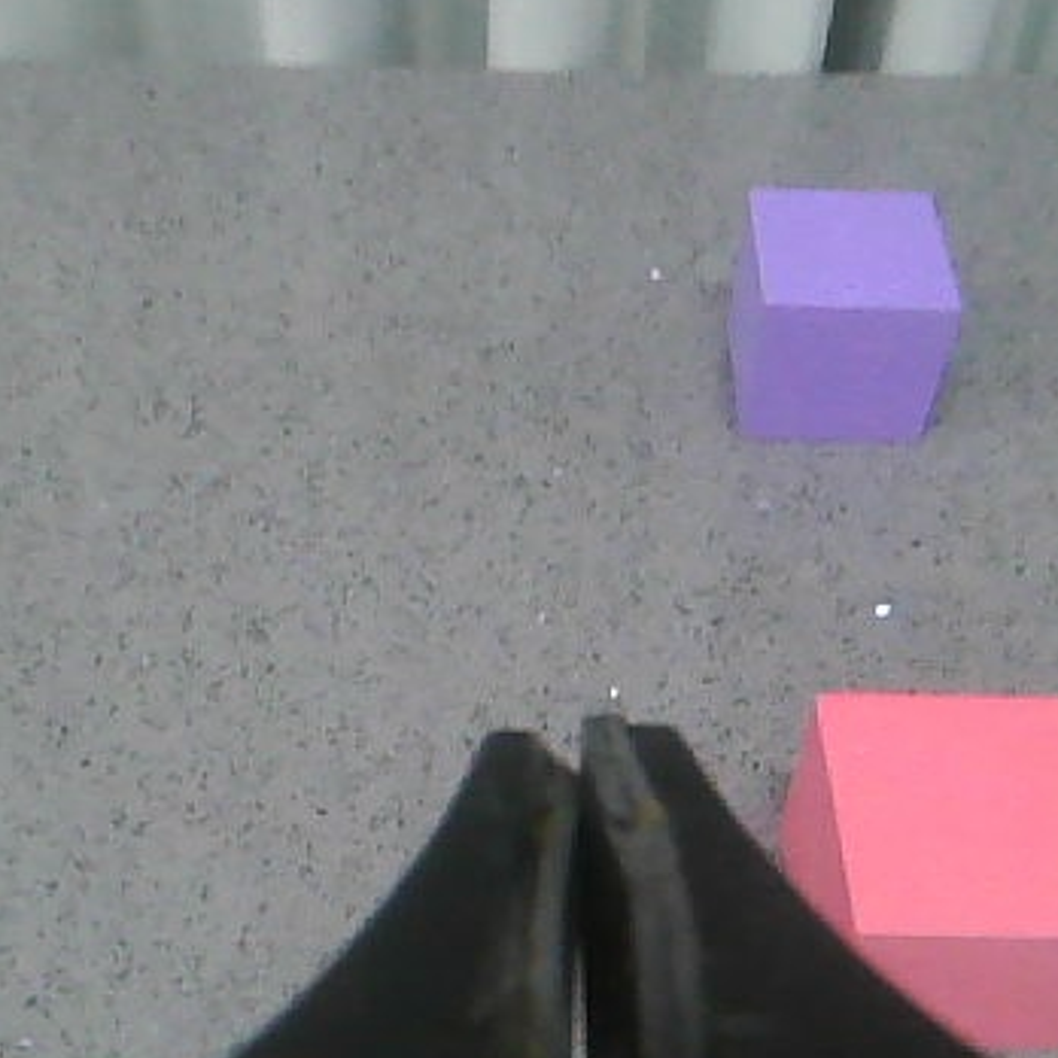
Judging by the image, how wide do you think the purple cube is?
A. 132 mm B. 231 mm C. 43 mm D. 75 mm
D. 75 mm
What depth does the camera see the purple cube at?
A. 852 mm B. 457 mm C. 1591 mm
B. 457 mm
